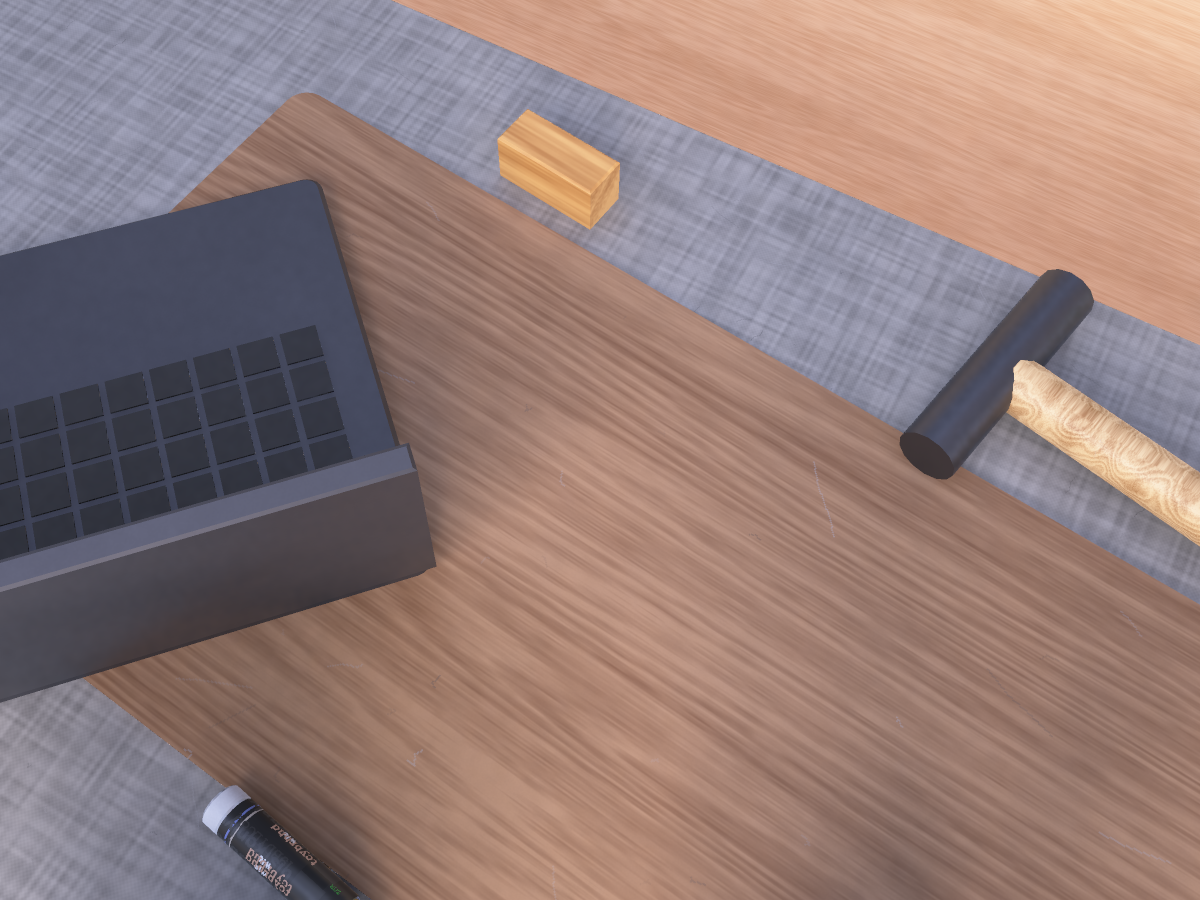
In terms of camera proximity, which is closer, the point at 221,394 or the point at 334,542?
the point at 334,542

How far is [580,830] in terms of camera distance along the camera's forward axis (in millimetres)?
486

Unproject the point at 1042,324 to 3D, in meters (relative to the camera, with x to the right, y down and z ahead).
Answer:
(0.191, -0.054, 0.560)

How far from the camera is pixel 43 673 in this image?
18.53 inches

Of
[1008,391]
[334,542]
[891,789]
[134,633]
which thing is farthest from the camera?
[1008,391]

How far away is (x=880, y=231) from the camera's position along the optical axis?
616 millimetres

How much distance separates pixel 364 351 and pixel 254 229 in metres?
0.09

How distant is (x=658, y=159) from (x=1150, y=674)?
322 mm

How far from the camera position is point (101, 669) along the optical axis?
507 mm

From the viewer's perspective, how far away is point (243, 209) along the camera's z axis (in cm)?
59.9

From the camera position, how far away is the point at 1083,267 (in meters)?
1.04

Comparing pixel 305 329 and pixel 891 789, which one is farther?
pixel 305 329

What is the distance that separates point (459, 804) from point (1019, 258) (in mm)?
759

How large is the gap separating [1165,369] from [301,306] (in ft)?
1.27

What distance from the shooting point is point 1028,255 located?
3.471 feet

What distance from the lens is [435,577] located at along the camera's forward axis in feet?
1.74

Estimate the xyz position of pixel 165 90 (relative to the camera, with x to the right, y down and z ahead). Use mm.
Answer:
(-218, -180, 650)

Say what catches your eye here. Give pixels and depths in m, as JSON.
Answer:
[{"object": "block", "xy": [559, 168], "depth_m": 0.595}]
